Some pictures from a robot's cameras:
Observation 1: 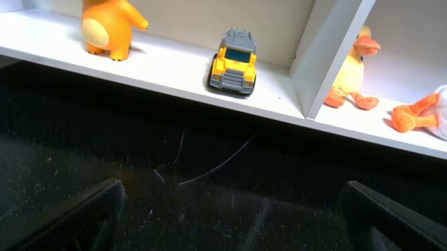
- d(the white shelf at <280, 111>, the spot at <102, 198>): 26.0 centimetres.
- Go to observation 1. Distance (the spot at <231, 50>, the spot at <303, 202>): 22.2 centimetres.
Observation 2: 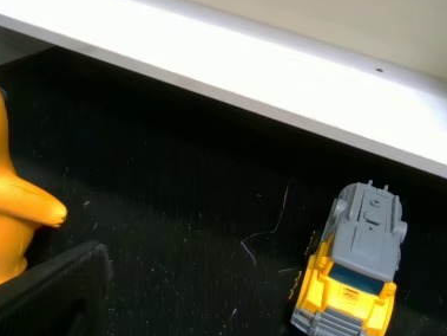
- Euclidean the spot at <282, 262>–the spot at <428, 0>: 32.0 centimetres.
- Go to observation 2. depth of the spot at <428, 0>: 38.2 centimetres.
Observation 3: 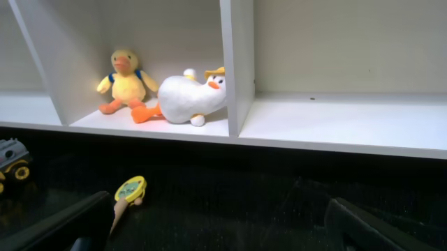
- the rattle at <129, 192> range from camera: 33.7 centimetres.
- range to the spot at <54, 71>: 38.1 centimetres.
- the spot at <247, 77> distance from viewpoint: 37.9 centimetres.
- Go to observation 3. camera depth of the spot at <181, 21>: 44.8 centimetres.
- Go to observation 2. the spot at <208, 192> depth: 35.4 centimetres.
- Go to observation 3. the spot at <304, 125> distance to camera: 34.0 centimetres.
